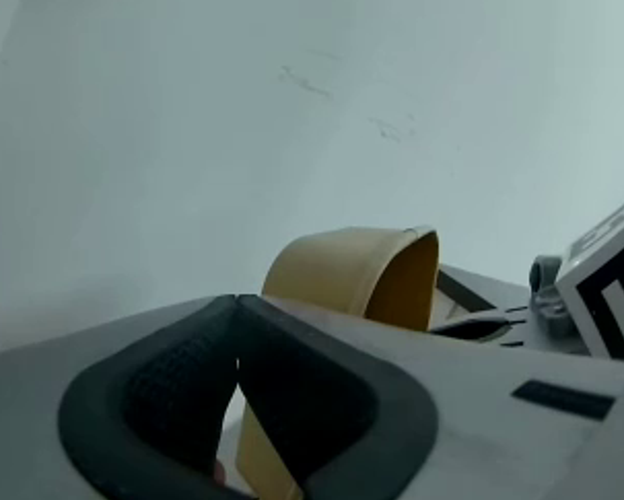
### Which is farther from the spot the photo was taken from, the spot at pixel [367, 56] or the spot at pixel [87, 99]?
The spot at pixel [367, 56]

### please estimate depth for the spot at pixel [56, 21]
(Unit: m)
About 0.147 metres

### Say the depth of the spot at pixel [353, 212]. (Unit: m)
About 0.384 metres

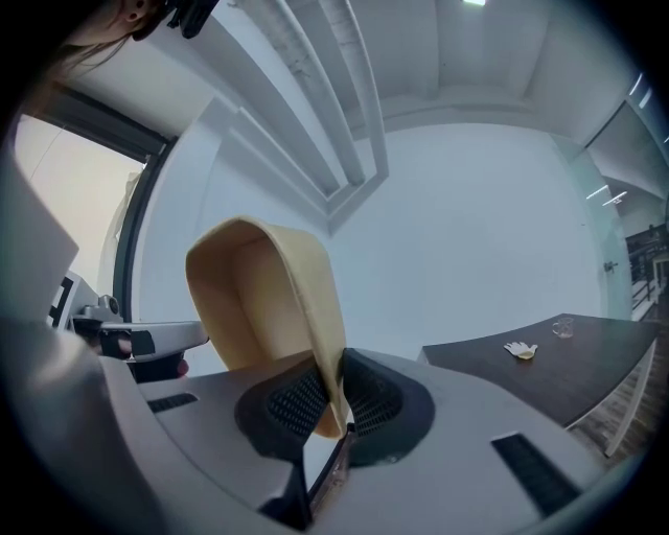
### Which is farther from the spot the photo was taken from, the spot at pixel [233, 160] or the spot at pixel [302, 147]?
The spot at pixel [302, 147]

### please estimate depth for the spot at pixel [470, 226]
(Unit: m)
About 0.910 metres

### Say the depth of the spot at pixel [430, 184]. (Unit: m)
About 1.043 metres

